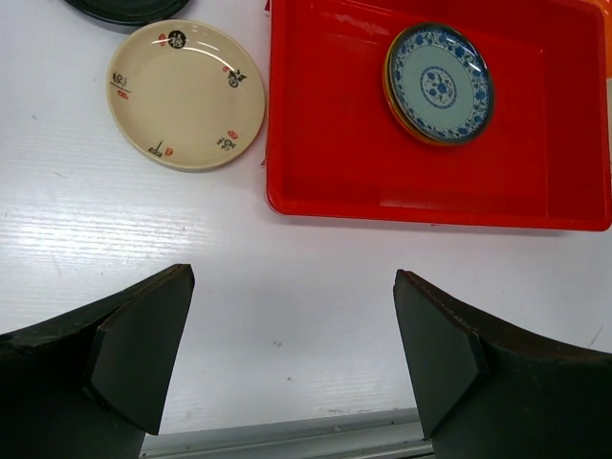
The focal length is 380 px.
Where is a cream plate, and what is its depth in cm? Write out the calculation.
Pixel: (185, 95)
Endpoints: (129, 37), (243, 151)
Apparent span = √((243 - 129)² + (151 - 37)²) = 161 px
True span ≈ 15.0 cm
Distance from the camera = focal length · true span / apparent span = 380 · 15.0 / 161 = 35.4 cm
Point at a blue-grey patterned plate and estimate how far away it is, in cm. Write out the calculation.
Pixel: (441, 78)
Endpoints: (413, 27), (470, 140)
Apparent span = √((470 - 413)² + (140 - 27)²) = 127 px
True span ≈ 14.9 cm
Distance from the camera = focal length · true span / apparent span = 380 · 14.9 / 127 = 44.6 cm
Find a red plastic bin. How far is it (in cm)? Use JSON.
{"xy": [340, 160], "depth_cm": 43.0}
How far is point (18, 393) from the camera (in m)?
0.061
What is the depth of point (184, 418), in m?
0.366
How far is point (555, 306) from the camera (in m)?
0.525
